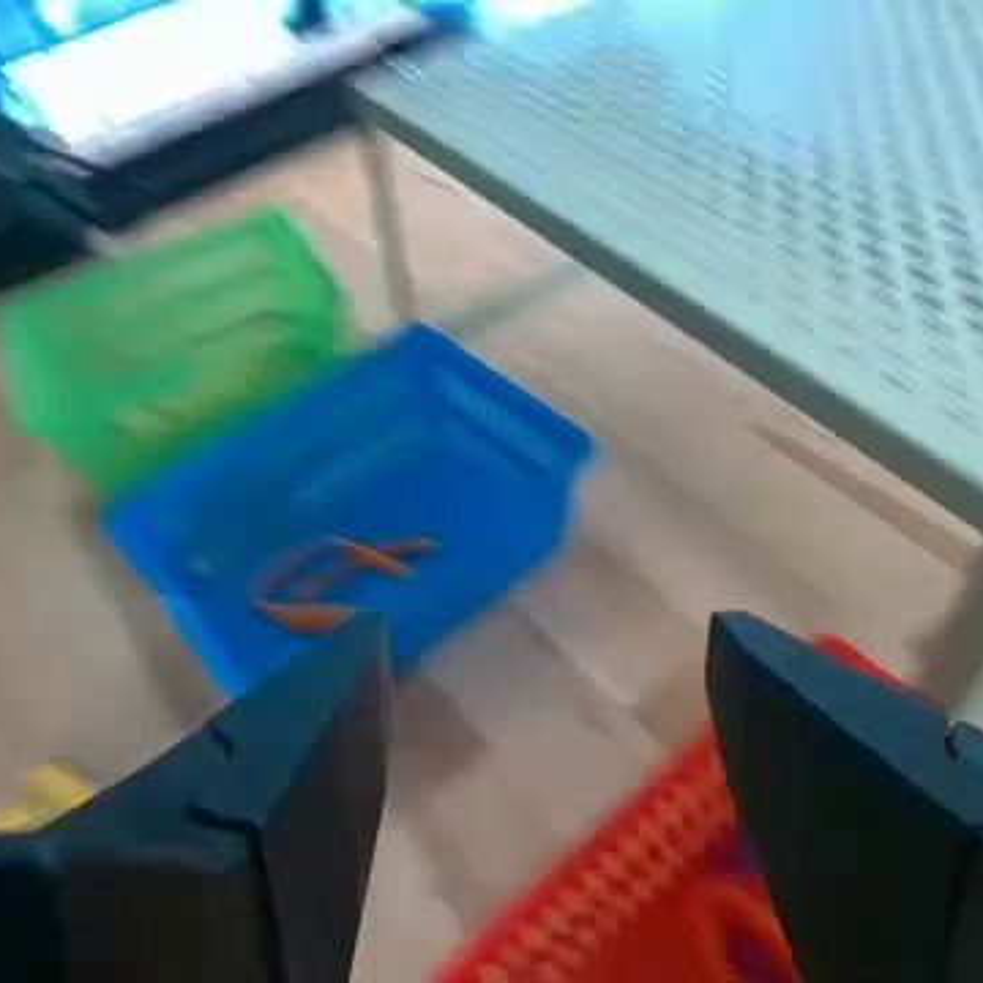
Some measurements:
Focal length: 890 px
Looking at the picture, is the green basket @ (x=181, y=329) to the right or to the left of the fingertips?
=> Left.
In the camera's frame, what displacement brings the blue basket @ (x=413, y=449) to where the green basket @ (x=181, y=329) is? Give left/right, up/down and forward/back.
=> Left 133 mm, then up 69 mm, then forward 79 mm.
